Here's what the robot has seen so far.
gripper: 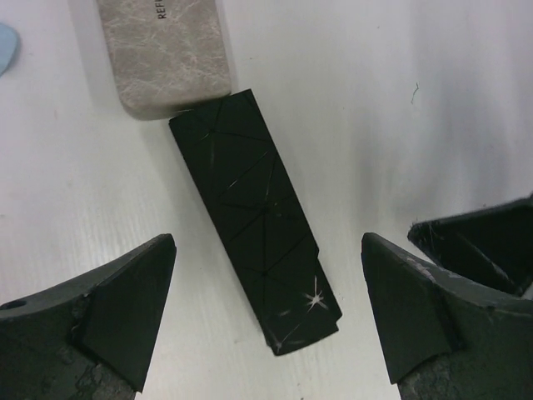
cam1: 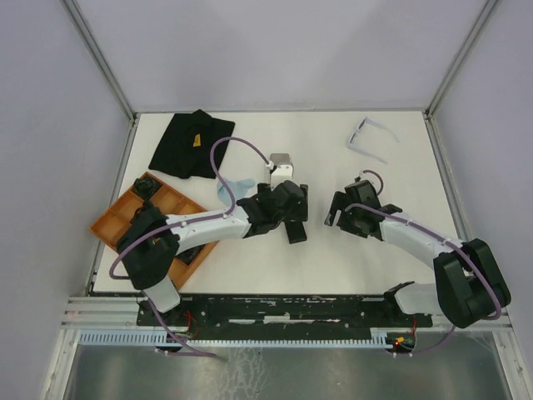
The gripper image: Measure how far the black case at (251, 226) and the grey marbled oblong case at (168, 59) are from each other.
4.2 in
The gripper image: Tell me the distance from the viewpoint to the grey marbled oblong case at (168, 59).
7.3 in
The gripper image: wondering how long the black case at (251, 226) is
6.5 in
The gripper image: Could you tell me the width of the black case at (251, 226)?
2.1 in
